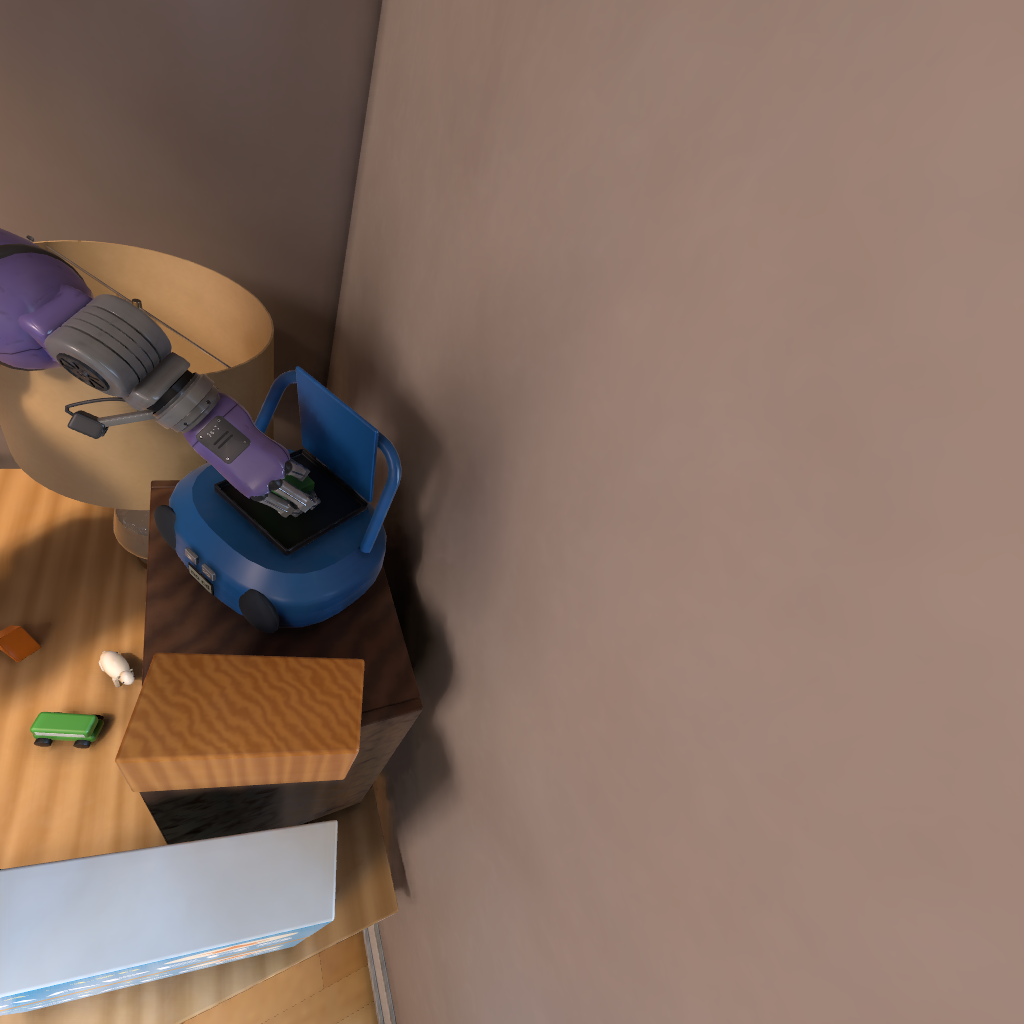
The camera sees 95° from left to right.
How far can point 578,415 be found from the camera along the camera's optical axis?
426 millimetres

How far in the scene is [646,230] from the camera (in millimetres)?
352

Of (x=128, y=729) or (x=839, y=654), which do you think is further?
(x=128, y=729)

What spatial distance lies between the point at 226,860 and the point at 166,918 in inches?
2.11

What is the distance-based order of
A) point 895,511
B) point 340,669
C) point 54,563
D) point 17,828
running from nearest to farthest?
point 895,511, point 340,669, point 17,828, point 54,563

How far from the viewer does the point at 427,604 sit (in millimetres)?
757

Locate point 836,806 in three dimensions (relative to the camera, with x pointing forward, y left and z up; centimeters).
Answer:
(25.9, -17.9, -16.3)

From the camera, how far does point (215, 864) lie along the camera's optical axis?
0.45 m

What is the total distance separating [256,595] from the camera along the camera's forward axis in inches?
21.25

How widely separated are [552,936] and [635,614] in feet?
1.29

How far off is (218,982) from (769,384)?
3.609ft

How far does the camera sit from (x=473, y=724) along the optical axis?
2.087ft

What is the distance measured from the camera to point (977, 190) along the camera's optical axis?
20.1 centimetres

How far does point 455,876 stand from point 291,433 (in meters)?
1.19

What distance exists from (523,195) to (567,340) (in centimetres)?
17.8

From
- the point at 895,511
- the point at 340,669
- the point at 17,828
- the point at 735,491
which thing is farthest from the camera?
the point at 17,828

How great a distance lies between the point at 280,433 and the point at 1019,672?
4.986ft

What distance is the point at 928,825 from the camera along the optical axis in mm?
225

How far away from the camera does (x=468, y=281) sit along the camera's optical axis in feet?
1.94

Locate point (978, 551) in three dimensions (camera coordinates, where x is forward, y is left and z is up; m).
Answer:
(0.206, -0.205, -0.017)

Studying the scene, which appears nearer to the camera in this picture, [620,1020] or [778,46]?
[778,46]

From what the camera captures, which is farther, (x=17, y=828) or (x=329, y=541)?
(x=17, y=828)

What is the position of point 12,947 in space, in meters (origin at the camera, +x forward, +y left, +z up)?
(0.374, 0.397, -0.346)
